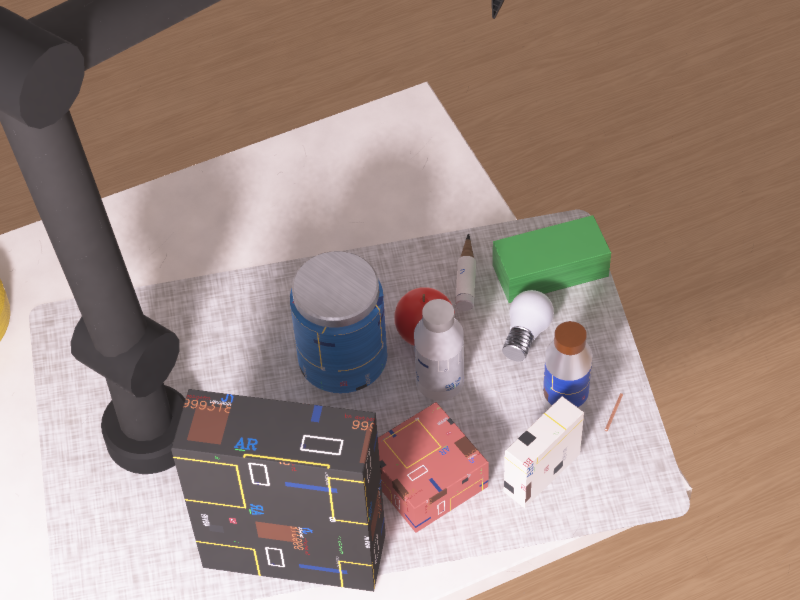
Please report the distance between the lens and the jar at (339,322). No need to be exact. Tell me briefly.
=> Close to 1.6 meters.
When you look at this photo, can you tell me which of the two, the box at (543,452) or the surface at (161,96), is positioned farther away from the camera that took it? Tell me briefly.
=> I think the surface at (161,96).
how much behind the surface at (316,443) is the block at (551,258)
No need to be exact. Tell me briefly.
=> by 0.3 meters
How far does the surface at (135,451) lie from the point of view of this shot? No need to be exact. Tell me briefly.
=> The surface at (135,451) sits about 1.6 meters away.
How far does the surface at (337,553) lie from the point of view of this shot? No need to be exact. Tell me briefly.
=> The depth is 1.5 meters.
